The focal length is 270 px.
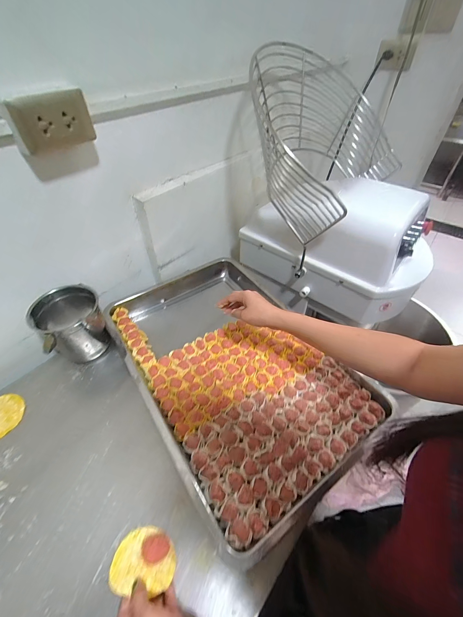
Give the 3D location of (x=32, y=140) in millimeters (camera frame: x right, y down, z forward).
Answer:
(-318, -270, 429)

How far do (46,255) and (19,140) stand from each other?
311 mm

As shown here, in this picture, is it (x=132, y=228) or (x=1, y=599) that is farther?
(x=132, y=228)

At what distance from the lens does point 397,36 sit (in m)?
0.839

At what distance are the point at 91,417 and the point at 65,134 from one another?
512 mm

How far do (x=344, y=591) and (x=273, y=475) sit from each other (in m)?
0.872

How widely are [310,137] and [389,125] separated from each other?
51.7 cm

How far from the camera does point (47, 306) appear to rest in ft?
1.855

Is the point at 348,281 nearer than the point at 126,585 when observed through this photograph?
No

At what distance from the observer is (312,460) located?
17.63 inches

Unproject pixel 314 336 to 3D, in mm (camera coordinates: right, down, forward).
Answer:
(138, 46, 446)

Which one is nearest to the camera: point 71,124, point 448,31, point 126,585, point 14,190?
point 126,585

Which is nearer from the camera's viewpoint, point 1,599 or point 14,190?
point 1,599

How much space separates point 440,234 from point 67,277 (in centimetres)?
247.6

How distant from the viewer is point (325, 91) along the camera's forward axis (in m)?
0.773

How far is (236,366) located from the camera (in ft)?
1.872

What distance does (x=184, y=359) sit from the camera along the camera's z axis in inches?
22.90

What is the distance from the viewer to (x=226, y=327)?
2.097 feet

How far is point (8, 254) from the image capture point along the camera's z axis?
0.644 metres

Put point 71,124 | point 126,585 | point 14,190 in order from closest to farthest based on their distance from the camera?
point 126,585 < point 71,124 < point 14,190

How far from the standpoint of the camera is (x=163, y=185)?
0.676m

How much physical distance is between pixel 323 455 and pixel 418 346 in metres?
0.236

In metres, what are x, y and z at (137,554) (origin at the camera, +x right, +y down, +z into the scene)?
(-0.131, 0.344, 0.374)
